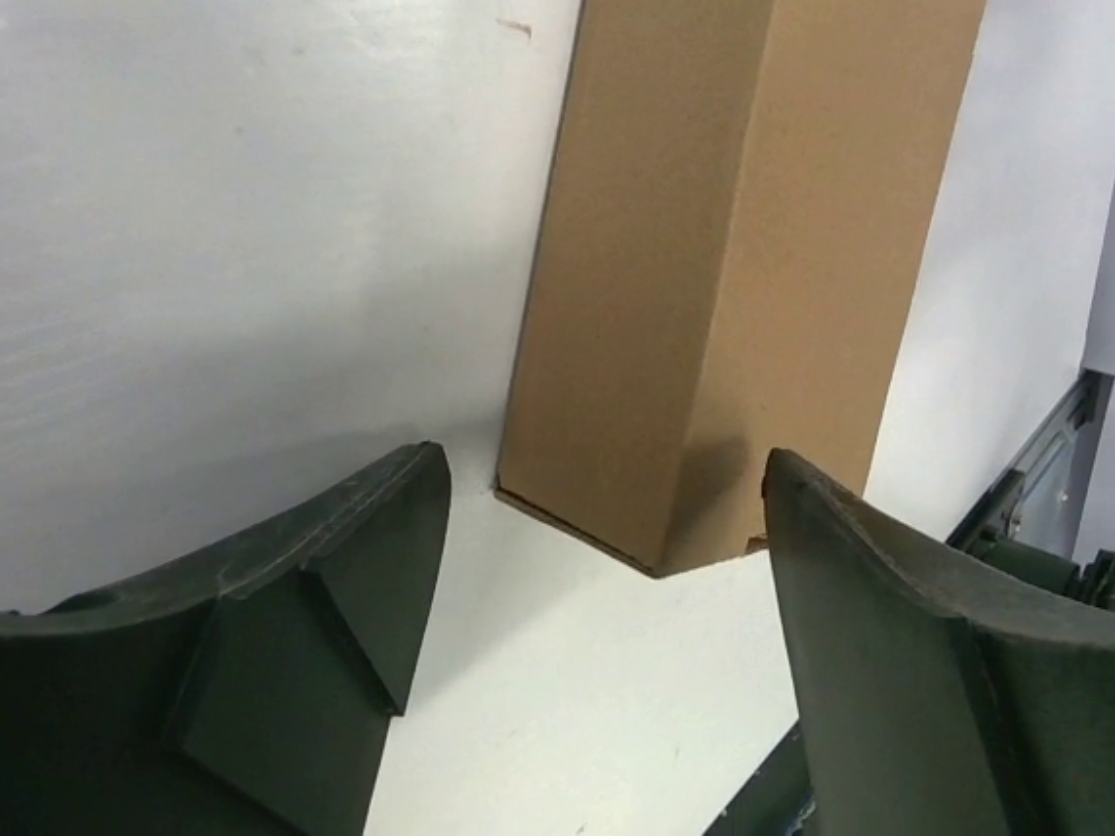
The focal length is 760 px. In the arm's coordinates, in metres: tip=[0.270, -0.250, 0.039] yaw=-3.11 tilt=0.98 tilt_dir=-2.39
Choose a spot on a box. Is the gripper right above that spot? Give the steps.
Box: at (772, 53)
Where the gripper would land: (599, 448)
Offset right in the picture: about 0.024 m
Offset up in the picture: about 0.073 m
Picture right, in the arm's axes = (cos(yaw), sin(yaw)) = (cos(-3.11), sin(-3.11)) = (-1.000, -0.032)
Picture up, in the arm's axes = (-sin(yaw), cos(yaw)) = (0.032, -1.000)
Move = offset right * picture right + offset up * picture up = 0.024 * (-1.000, -0.032) + 0.073 * (0.032, -1.000) = (-0.022, -0.074) m
Goal = tip + move = (0.270, -0.250) + (-0.022, -0.074) = (0.248, -0.324) m
Distance to move = sqrt((-0.022)^2 + (-0.074)^2) = 0.077 m
Lined up (within 0.02 m)? 0.077 >= 0.02, so no
